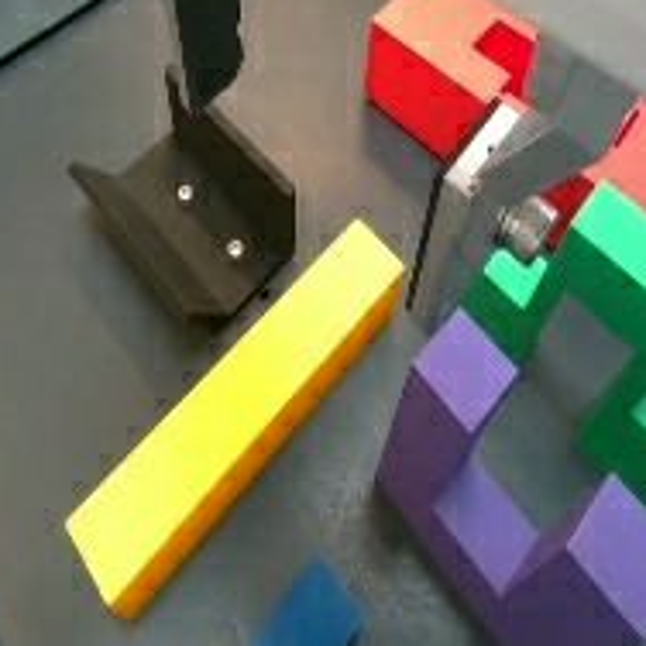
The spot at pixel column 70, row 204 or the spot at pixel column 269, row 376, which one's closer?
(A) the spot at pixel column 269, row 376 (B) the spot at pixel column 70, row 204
(A)
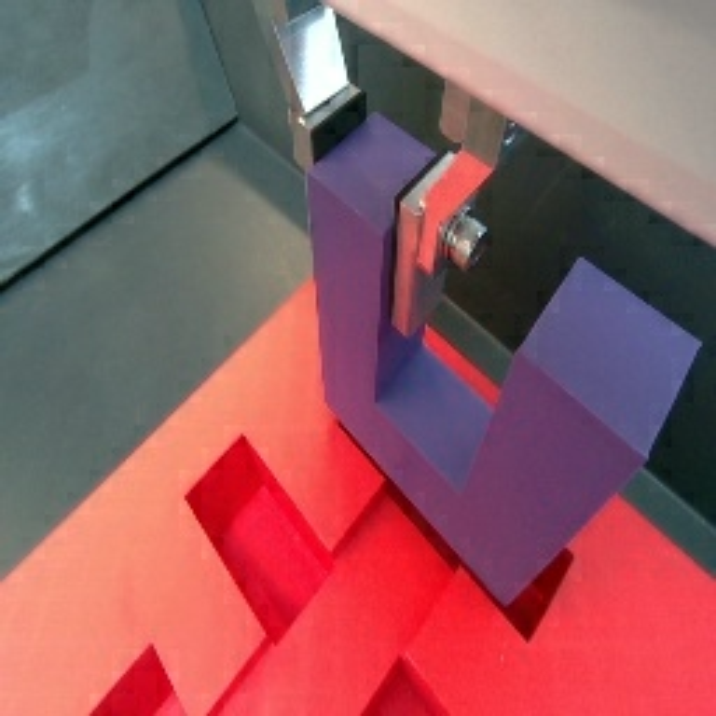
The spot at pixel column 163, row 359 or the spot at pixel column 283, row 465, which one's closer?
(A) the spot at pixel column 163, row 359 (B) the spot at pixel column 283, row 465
(B)
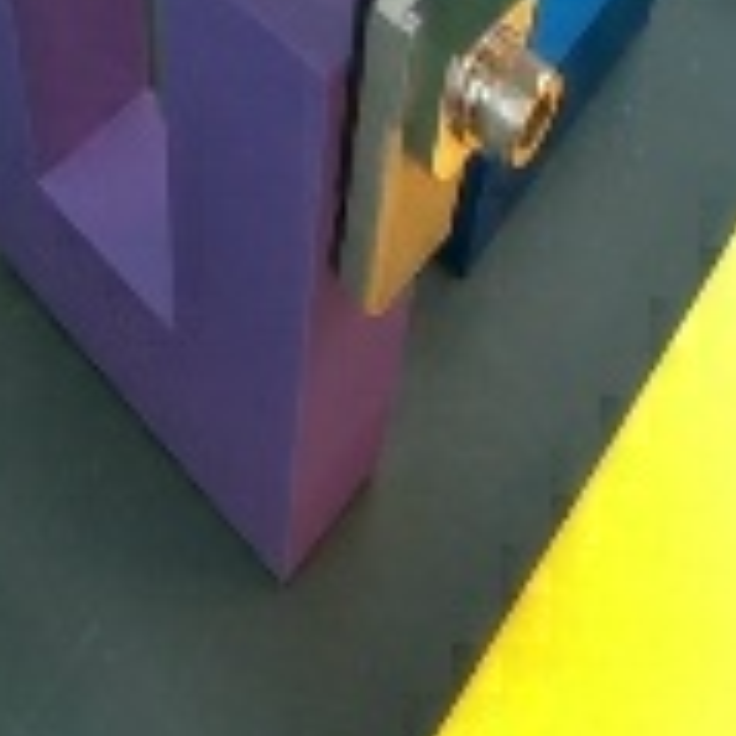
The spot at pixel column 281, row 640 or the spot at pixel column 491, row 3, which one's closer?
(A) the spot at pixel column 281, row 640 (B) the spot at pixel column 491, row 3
(B)
